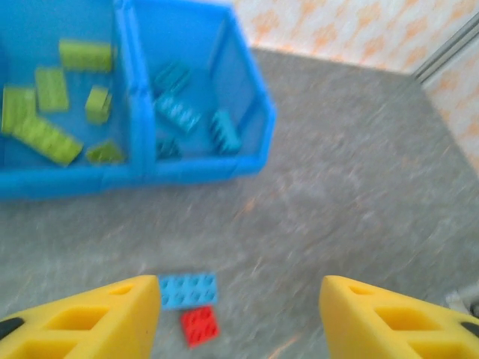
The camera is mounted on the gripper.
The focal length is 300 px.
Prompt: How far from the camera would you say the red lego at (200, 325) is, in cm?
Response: 29.8 cm

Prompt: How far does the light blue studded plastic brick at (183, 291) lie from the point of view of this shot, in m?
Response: 0.306 m

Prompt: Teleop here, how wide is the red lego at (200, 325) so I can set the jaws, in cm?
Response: 3.4 cm

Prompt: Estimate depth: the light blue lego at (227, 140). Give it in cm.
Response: 40.2 cm

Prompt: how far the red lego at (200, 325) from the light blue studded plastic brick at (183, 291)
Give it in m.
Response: 0.038 m

